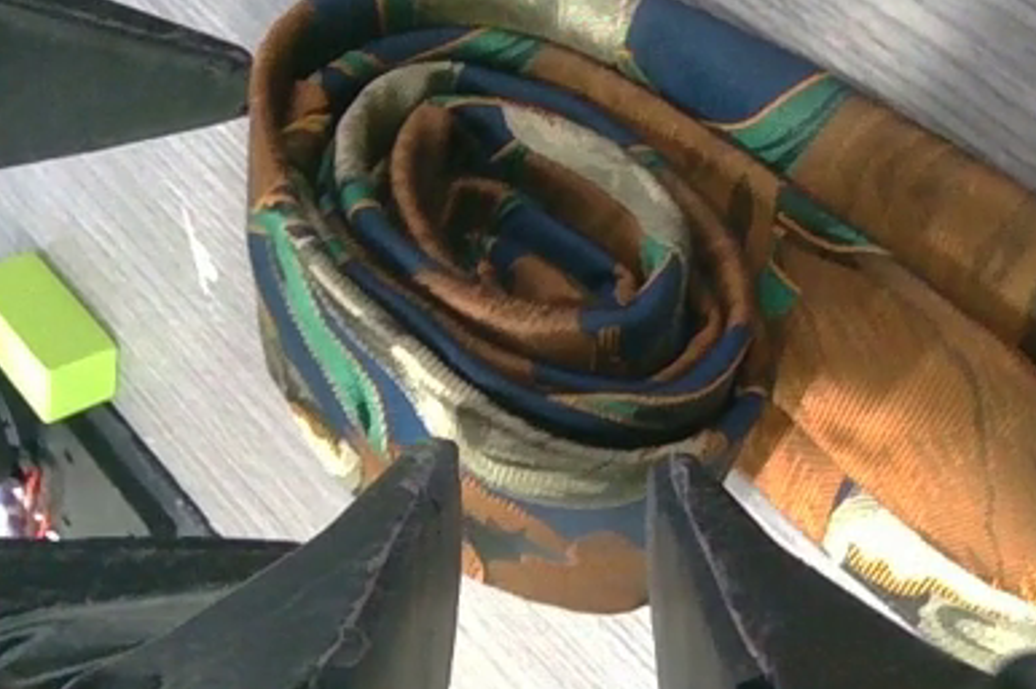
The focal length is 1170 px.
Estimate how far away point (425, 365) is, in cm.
14.9
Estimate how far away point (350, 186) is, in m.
0.156
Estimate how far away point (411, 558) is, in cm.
10.6
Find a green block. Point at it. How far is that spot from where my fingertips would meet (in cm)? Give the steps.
Where the fingertips would meet: pixel (550, 472), depth ≈ 14.9 cm
Green block: pixel (38, 331), depth ≈ 35.9 cm
Ahead = object depth - fingertip depth = 35.9 - 14.9 = 21.0 cm
Right of the fingertips ≈ -16.3 cm
Down from the fingertips ≈ -1.8 cm
Total distance = √(ahead² + right² + down²) = √(21.0² + (-16.3)² + (-1.8)²) = 26.6 cm
